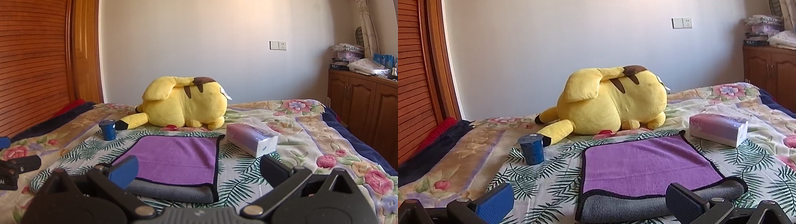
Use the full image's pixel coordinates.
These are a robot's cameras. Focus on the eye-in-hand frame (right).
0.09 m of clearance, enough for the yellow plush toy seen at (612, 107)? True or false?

False.

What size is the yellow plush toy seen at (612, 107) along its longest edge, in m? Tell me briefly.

0.381 m.

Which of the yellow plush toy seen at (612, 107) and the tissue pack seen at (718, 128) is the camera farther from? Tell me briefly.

I think the yellow plush toy.

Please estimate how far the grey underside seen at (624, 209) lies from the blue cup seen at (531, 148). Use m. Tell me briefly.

They're about 0.310 m apart.

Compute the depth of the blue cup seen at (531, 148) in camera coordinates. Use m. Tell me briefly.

0.576 m or so.

